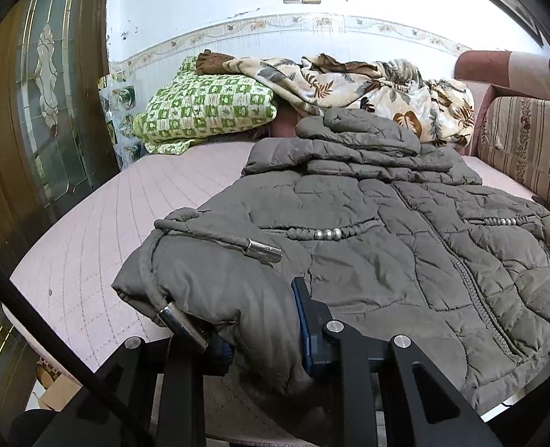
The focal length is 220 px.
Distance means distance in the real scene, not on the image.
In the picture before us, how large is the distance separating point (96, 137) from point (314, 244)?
1.142 meters

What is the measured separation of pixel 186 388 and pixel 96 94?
48.21 inches

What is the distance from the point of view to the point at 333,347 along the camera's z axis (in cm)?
6.9

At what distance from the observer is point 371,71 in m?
0.647

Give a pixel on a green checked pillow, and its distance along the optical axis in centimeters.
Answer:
(203, 106), 60.7 centimeters

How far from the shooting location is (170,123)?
0.636m

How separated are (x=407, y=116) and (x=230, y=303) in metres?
0.805

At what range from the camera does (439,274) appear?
0.478ft

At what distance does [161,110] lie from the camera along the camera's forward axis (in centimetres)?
62.9

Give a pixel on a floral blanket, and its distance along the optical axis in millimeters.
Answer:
(359, 85), 631 millimeters

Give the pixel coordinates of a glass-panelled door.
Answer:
[51, 92]

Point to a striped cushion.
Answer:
(519,139)

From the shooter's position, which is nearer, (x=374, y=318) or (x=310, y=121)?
(x=374, y=318)

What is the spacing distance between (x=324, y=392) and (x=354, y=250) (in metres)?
0.139

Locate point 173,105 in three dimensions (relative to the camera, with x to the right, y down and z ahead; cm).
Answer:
(-33.6, -39.6, 62.3)

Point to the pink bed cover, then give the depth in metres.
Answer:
[123, 208], 0.366 metres

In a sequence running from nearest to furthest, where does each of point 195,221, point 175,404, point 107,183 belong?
point 175,404 → point 195,221 → point 107,183

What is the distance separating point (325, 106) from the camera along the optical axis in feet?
2.057

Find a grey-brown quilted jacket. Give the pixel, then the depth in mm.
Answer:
[377,237], 198 mm

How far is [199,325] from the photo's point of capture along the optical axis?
0.072 metres

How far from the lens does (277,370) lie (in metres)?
0.069

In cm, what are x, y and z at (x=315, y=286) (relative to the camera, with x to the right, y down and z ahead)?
(3.1, 4.6, 16.0)

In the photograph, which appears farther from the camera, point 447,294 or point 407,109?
point 407,109
